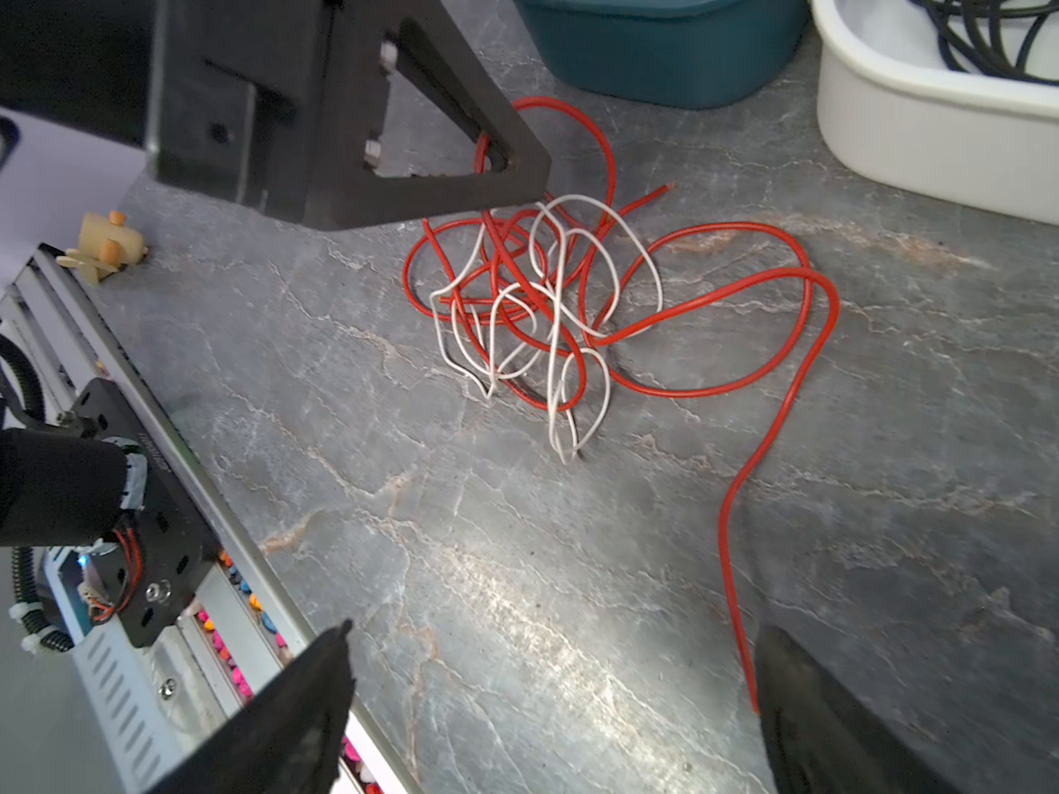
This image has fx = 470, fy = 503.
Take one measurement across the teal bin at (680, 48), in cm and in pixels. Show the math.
Actual span ≈ 12.5 cm
Edges: (537, 48), (795, 48)
Span in pixels = 795 - 537 = 258 px
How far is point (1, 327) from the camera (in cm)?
44.4
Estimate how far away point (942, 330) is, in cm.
17.9
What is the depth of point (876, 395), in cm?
18.1
